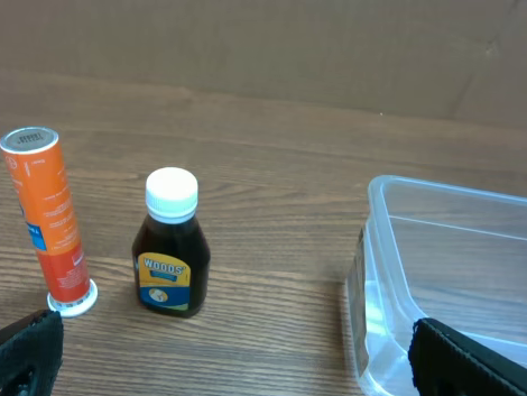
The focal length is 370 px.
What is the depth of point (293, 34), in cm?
52.7
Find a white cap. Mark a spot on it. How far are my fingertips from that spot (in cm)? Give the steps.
Where the fingertips would meet: at (231, 331), depth ≈ 9.5 cm
White cap: at (170, 198), depth ≈ 20.1 cm
Ahead = object depth − fingertip depth = 20.1 − 9.5 = 10.6 cm
Right of the fingertips ≈ -3.5 cm
Down from the fingertips ≈ -3.6 cm
Distance = √(ahead² + right² + down²) = √(10.6² + (-3.5)² + (-3.6)²) = 11.7 cm
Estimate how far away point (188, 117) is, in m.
0.511
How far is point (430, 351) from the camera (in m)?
0.086
